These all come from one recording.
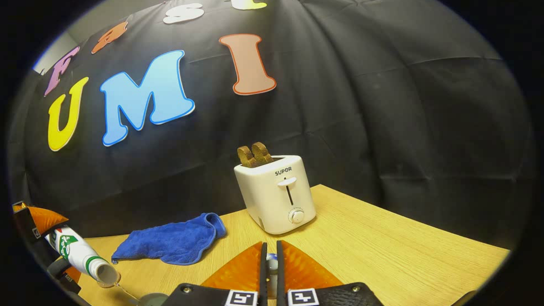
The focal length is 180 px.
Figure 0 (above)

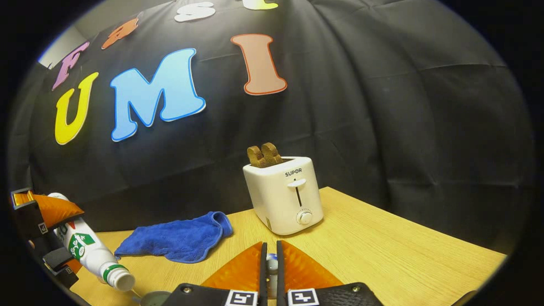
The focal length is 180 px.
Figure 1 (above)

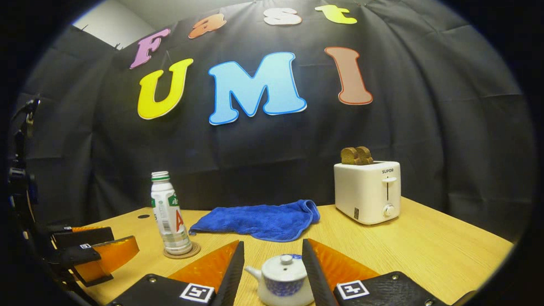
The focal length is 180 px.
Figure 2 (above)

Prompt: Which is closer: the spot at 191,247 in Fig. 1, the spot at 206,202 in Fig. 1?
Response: The spot at 191,247 in Fig. 1.

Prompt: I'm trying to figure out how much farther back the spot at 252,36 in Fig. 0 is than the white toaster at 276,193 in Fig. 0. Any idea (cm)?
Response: 27.2 centimetres.

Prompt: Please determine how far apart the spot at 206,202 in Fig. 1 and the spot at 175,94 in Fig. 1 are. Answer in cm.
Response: 40.9 centimetres.

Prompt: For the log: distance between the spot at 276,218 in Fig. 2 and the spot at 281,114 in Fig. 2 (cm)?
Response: 38.4 centimetres.

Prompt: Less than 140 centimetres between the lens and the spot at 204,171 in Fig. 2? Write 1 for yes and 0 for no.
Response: 1

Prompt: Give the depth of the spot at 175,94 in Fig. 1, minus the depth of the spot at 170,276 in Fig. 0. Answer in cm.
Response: 27.1 centimetres.

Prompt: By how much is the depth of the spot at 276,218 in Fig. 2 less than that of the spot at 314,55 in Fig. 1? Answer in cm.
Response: 17.2 centimetres.

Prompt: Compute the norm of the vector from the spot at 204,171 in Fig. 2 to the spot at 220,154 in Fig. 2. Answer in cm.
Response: 9.5 centimetres.

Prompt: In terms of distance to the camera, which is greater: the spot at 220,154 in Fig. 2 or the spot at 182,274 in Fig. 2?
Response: The spot at 220,154 in Fig. 2.

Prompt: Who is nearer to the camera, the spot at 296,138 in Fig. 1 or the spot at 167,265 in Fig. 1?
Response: The spot at 167,265 in Fig. 1.

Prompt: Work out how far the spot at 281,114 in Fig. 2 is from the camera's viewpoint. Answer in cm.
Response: 60.2 centimetres.

